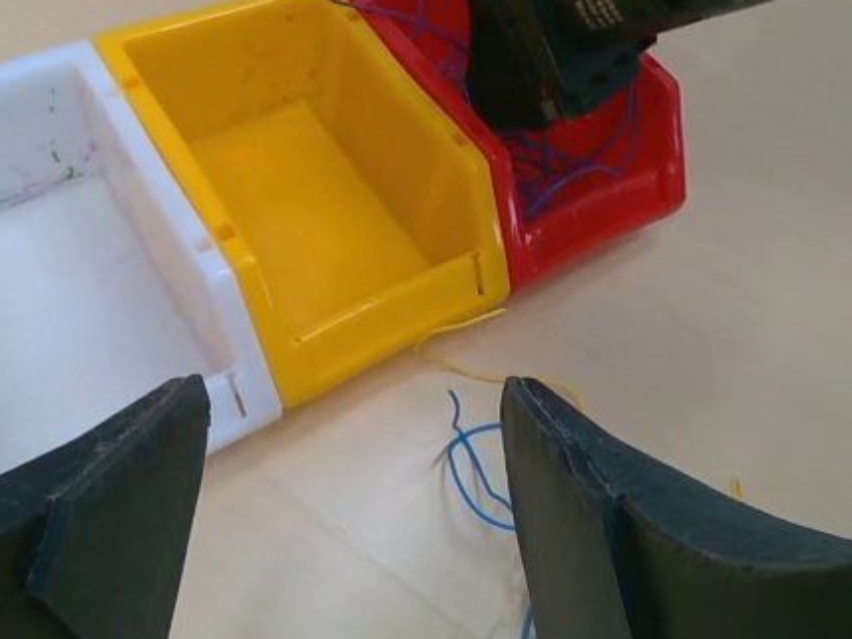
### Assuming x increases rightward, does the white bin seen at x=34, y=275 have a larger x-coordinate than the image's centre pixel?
no

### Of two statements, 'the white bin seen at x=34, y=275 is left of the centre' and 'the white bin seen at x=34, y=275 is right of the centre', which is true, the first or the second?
the first

